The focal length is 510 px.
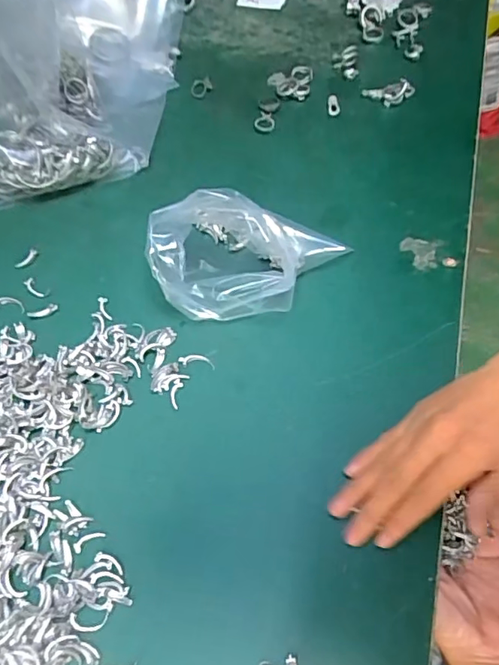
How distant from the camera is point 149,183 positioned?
480mm

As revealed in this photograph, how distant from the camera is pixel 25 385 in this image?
0.368 metres

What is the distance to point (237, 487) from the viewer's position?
1.072 ft

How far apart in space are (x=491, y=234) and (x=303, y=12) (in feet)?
3.086

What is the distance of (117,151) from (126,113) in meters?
0.073

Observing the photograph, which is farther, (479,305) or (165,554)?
(479,305)

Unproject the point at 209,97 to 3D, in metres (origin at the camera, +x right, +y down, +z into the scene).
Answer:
(-0.039, -0.231, 0.537)

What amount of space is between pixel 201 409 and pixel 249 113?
1.020 ft

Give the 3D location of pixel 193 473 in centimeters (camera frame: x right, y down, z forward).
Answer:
(-3.6, 9.3, 33.3)

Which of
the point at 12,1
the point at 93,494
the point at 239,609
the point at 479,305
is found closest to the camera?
the point at 239,609

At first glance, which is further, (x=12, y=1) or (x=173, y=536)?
(x=12, y=1)

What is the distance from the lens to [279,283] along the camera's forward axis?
383 mm

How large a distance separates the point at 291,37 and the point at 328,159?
0.576 feet

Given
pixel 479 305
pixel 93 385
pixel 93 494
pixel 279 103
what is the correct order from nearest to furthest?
pixel 93 494 < pixel 93 385 < pixel 279 103 < pixel 479 305

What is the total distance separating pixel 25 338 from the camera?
0.393m

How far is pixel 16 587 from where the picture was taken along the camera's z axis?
30.0cm

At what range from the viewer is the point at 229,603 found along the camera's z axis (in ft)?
0.970

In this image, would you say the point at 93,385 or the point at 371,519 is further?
the point at 93,385

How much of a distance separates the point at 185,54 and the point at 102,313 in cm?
32.3

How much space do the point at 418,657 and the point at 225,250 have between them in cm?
32.0

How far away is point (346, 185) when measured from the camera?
18.19 inches

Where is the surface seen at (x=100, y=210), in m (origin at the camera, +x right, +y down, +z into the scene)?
(-0.128, -0.104, 0.464)

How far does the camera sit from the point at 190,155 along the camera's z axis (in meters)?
0.498
